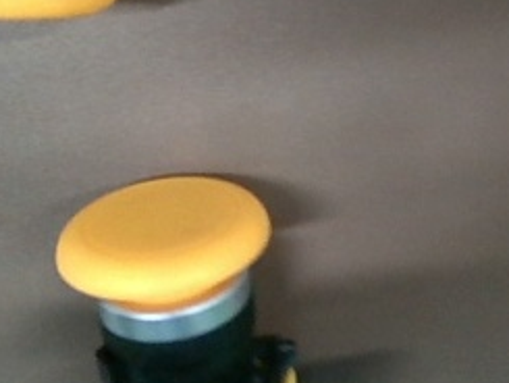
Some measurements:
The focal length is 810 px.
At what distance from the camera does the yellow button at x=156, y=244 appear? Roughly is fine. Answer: about 14 centimetres
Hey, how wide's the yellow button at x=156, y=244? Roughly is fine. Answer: about 4 centimetres
